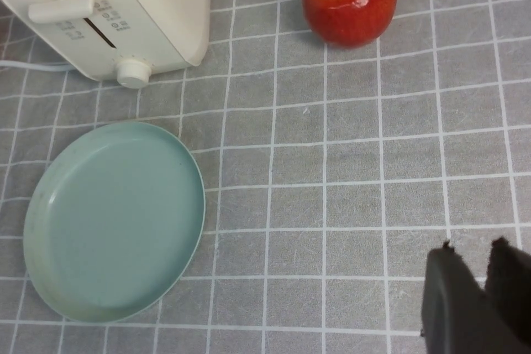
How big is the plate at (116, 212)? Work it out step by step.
Physical size ≈ 18.7 cm
Opposite edges: (53, 309), (173, 136)
Apparent size = √((173 - 53)² + (309 - 136)²) = 211 px
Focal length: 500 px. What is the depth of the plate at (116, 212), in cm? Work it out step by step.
Distance = focal length × physical size / apparent size = 500 × 18.7 / 211 = 44.3 cm
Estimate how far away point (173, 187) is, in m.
0.46
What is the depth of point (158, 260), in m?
0.45
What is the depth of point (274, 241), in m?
0.42
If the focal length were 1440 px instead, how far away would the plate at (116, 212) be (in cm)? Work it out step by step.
Distance = focal length × physical size / apparent size = 1440 × 18.7 / 211 = 127.6 cm
